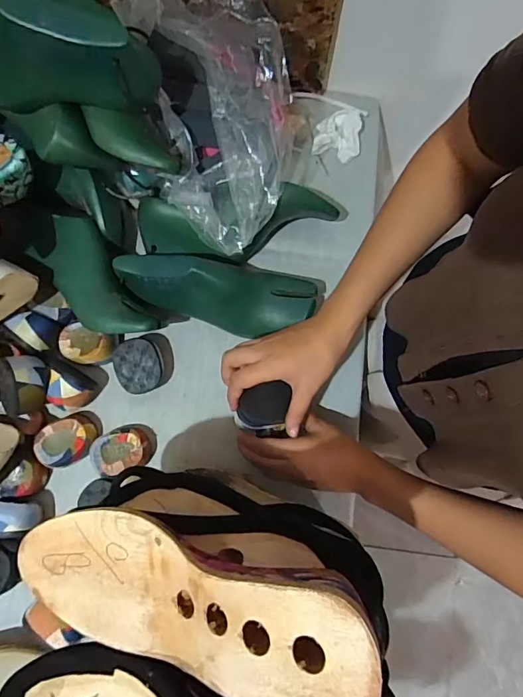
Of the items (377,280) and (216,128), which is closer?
(377,280)

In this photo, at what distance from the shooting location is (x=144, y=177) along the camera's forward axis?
1.717ft

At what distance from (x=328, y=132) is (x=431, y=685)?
1.265 meters

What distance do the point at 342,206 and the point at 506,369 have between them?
0.372 metres

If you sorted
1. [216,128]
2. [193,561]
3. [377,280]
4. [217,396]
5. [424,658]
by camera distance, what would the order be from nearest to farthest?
1. [193,561]
2. [377,280]
3. [216,128]
4. [217,396]
5. [424,658]

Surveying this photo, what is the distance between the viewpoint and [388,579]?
3.790ft

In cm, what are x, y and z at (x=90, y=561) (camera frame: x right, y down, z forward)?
(-11.3, 14.2, 30.5)

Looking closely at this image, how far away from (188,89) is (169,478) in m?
0.400

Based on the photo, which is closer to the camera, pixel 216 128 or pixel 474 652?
pixel 216 128

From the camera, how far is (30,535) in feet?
1.001

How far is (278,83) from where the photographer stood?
0.446m

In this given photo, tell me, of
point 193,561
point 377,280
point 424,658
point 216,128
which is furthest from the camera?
point 424,658

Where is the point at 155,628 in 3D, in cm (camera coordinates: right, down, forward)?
(-6.5, 17.3, 28.3)

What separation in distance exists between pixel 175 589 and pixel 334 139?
1.725ft

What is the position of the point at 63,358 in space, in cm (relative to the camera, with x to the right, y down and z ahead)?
(-22.7, 1.1, 52.6)

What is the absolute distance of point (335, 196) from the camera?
0.579 m

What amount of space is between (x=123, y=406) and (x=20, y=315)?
0.152m

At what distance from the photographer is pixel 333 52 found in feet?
1.732

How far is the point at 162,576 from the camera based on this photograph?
288mm

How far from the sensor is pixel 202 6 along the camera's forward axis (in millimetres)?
424

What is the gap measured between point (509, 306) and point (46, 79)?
426 mm

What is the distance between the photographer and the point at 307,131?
1.917 ft
